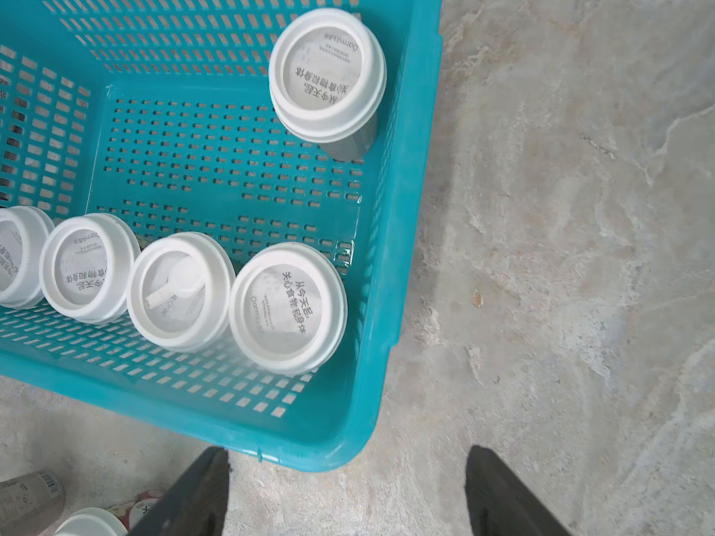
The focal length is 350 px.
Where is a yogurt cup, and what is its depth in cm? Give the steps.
Pixel: (325, 60)
Opposite edges: (268, 71), (383, 92)
Apparent size = √((383 − 268)² + (92 − 71)²) = 117 px
Physical size ≈ 7.1 cm
Distance from the camera = focal length × physical size ÷ apparent size = 350 × 7.1 ÷ 117 = 21.2 cm
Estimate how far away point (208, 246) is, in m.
0.23
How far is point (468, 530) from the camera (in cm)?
24.3
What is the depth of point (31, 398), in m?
0.35
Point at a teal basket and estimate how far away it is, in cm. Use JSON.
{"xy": [95, 99], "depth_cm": 33.8}
